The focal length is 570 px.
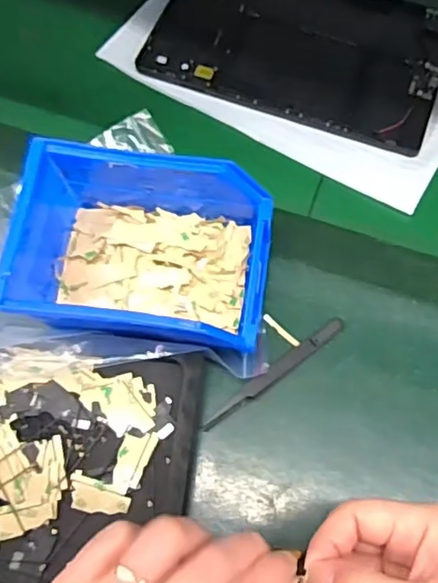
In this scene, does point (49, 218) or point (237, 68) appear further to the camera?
point (237, 68)

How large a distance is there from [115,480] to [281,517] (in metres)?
0.101

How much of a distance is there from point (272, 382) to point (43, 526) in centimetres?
15.5

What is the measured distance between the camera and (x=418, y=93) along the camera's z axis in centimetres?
46.6

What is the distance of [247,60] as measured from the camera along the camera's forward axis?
49.3 centimetres

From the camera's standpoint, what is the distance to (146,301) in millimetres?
373

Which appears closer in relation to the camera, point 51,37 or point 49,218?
point 49,218

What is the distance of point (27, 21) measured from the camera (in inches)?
20.17

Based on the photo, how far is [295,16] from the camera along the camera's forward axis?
1.687ft

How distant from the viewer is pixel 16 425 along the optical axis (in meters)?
0.362

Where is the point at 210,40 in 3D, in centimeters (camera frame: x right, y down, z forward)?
(-0.1, -21.2, 50.2)

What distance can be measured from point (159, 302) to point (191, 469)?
106mm

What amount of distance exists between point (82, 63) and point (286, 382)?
1.038ft

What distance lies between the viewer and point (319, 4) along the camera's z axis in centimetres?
51.7

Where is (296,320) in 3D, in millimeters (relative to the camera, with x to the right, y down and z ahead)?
(56, 21, 383)

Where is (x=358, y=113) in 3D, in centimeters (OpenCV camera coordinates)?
(11.8, -14.6, 46.1)

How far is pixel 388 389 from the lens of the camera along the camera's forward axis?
1.177 ft

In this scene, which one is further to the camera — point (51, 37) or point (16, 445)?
point (51, 37)

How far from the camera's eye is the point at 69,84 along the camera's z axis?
19.65 inches

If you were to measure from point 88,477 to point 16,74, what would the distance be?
34.6cm

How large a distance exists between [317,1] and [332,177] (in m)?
0.191
